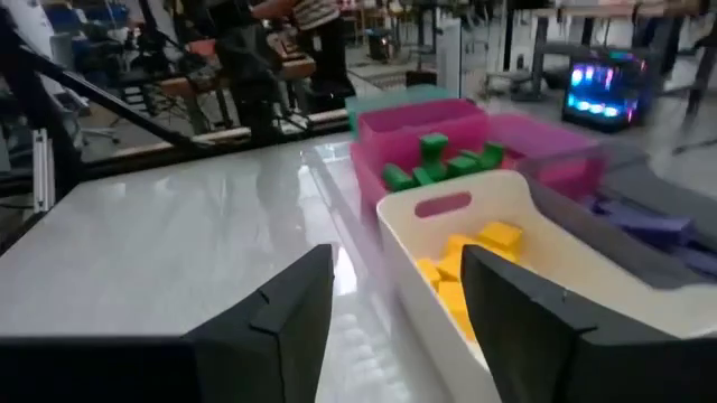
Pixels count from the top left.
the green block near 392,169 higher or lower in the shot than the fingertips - higher
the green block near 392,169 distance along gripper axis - 394 millimeters
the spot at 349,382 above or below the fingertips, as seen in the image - below
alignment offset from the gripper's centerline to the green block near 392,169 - right by 37 millimeters; down by 80 millimeters
